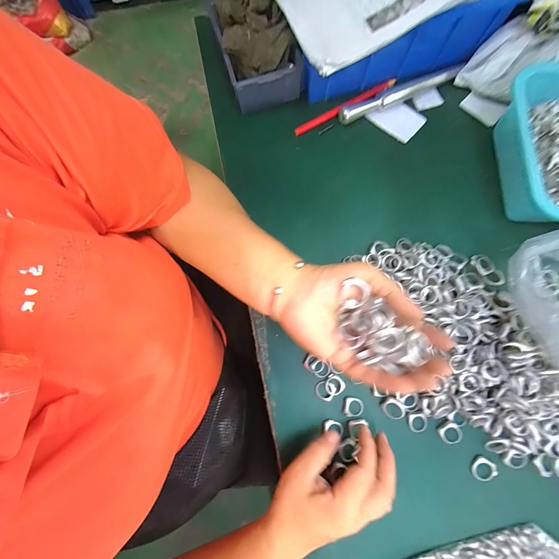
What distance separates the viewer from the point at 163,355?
21.8 centimetres

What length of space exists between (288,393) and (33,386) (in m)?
0.24

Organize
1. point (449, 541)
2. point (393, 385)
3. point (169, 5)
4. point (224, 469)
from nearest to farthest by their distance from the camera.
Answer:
point (393, 385) → point (449, 541) → point (224, 469) → point (169, 5)

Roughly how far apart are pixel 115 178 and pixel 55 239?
0.07 meters

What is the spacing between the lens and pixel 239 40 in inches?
13.12

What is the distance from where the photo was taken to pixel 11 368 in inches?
4.67

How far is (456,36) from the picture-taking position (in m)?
0.33

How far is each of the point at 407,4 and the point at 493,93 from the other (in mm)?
177

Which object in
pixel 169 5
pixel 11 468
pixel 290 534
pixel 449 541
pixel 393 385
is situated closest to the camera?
pixel 11 468

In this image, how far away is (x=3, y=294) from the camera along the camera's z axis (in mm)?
121

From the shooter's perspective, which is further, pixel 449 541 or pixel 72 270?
pixel 449 541

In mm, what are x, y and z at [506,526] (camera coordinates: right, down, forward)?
(241, 263, 271)

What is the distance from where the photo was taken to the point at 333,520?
21.8 cm

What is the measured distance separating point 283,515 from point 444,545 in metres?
0.19

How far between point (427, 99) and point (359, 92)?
98 millimetres

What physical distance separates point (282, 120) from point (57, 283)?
345 mm

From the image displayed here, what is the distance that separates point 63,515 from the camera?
0.15 meters

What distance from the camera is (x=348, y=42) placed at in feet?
0.93

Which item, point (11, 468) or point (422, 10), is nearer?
point (11, 468)

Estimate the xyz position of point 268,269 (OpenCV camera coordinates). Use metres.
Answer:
(-0.010, -0.009, 0.216)

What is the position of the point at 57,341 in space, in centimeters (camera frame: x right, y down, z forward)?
(-12.8, 3.6, 14.7)

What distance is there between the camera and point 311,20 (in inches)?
11.50

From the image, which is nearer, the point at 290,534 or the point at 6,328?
the point at 6,328
